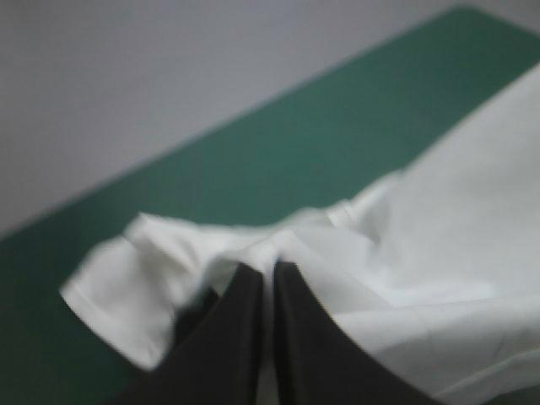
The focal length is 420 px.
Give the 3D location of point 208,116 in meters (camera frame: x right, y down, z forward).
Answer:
(-0.098, -0.112, 0.709)

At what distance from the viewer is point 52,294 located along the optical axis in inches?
20.36

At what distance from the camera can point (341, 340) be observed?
78 mm

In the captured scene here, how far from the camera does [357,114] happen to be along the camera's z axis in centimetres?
66.7

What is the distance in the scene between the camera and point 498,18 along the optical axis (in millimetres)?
820

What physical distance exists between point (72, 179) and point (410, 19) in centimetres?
70.2

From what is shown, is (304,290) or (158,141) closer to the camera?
(304,290)

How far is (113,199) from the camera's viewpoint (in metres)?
0.611

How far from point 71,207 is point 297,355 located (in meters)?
0.611

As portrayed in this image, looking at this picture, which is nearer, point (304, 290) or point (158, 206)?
point (304, 290)

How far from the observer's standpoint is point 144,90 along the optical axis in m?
0.782

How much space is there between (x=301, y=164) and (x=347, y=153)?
68 millimetres

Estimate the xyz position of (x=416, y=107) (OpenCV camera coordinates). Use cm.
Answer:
(23.6, -11.7, 66.1)

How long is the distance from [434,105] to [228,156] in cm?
33.4

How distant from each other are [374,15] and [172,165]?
545mm

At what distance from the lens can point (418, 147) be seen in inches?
23.59

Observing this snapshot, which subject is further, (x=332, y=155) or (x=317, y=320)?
(x=332, y=155)

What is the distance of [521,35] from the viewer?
0.766 meters

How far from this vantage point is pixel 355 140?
0.625 m

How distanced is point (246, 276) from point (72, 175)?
62.6 cm

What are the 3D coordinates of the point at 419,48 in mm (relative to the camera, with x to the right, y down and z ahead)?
(284, -247, 779)
